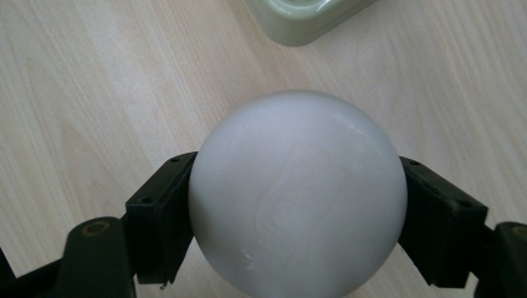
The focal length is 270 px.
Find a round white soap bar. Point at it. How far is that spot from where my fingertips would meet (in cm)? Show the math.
Where the fingertips would meet: pixel (284, 164), depth ~ 11.2 cm
Round white soap bar: pixel (297, 189), depth ~ 6.8 cm
Forward = object depth - fingertip depth = 6.8 - 11.2 = -4.4 cm
Right of the fingertips ~ 0.0 cm
Down from the fingertips ~ 0.4 cm
Distance = sqrt(forward**2 + right**2 + down**2) = sqrt((-4.4)**2 + 0.0**2 + 0.4**2) = 4.4 cm
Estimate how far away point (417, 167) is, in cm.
8.5
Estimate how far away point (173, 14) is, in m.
0.154
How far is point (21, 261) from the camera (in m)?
0.164
